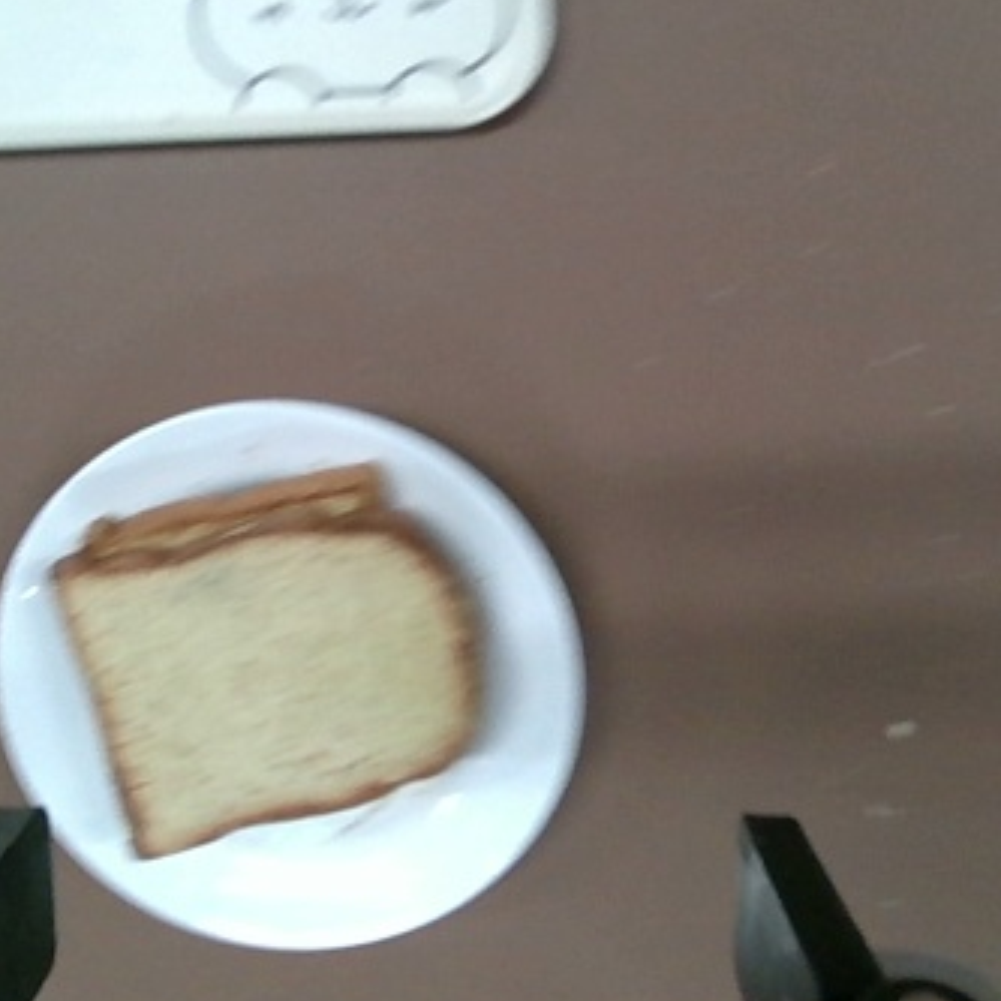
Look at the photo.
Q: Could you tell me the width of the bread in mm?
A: Around 137 millimeters
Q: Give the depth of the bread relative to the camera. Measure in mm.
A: Around 412 millimeters
